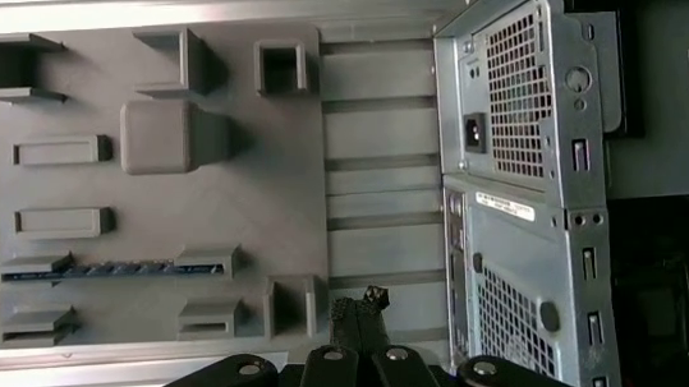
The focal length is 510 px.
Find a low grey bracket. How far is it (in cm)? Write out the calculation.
Location: (28, 328)
Edge pixels: (36, 311), (38, 347)
Apparent span = √((38 - 36)² + (347 - 311)²) = 36 px
Actual span ≈ 2.2 cm
Distance = focal length × actual span / apparent span = 510 × 2.2 / 36 = 31.2 cm
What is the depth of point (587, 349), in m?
0.17
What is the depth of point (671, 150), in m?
0.19
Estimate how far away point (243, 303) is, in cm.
33.3
